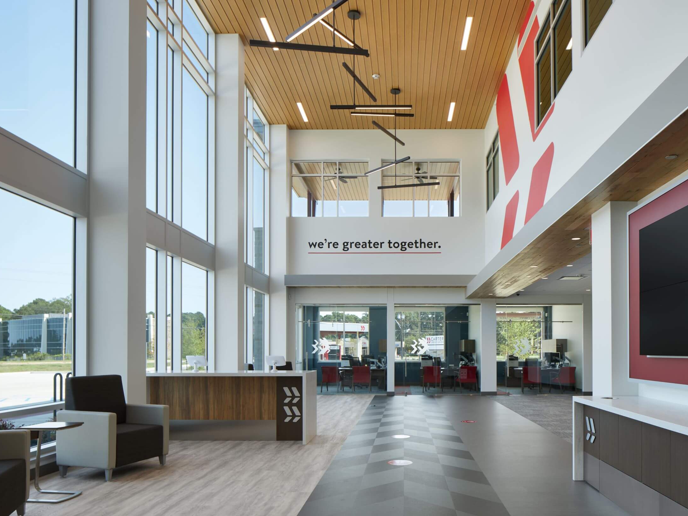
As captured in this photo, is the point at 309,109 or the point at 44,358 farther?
the point at 309,109

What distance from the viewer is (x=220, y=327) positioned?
1124 centimetres

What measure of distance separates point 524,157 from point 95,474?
7.70m

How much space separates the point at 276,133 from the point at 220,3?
6.10m

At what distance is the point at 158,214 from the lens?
28.3 feet

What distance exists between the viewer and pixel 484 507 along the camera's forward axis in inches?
194

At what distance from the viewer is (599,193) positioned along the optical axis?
18.1 feet

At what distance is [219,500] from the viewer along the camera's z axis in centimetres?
505

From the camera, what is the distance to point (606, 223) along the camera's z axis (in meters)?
6.05

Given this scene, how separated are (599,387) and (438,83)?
8482 mm

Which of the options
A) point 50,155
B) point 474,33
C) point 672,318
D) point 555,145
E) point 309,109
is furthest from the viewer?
point 309,109

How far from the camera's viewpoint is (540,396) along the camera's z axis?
16.0m

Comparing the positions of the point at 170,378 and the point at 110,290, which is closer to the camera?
the point at 110,290

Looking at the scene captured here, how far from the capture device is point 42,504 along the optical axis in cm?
482

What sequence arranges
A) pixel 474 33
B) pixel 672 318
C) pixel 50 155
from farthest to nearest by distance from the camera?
pixel 474 33, pixel 50 155, pixel 672 318

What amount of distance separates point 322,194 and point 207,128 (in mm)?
5472

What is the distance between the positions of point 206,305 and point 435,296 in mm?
7401

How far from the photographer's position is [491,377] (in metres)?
16.2

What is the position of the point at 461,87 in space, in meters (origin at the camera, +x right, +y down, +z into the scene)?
(2.55, -3.69, 13.21)

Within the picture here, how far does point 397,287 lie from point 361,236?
71.3 inches

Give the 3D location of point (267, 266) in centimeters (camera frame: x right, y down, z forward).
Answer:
(-200, 23, 1599)

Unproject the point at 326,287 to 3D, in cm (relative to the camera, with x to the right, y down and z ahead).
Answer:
(-48, 80, 1656)

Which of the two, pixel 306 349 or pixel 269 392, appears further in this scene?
pixel 306 349
